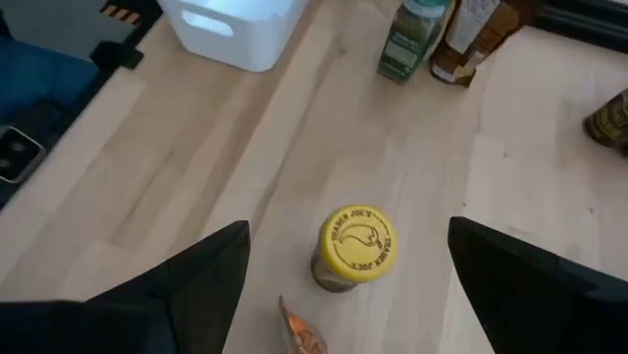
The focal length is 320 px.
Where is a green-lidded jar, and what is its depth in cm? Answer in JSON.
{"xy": [417, 23], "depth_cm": 31.1}
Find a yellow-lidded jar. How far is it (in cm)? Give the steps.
Position in the image: (354, 257)
Endpoints: (337, 210), (366, 281)
Apparent size = √((366 - 337)² + (281 - 210)²) = 77 px
True size ≈ 4.6 cm
Depth = focal length · true size / apparent size = 320 · 4.6 / 77 = 19.1 cm
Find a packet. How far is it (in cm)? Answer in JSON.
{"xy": [487, 20], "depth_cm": 31.6}
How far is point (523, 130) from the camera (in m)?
0.372
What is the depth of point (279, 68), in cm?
38.5
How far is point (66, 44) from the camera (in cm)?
137.2
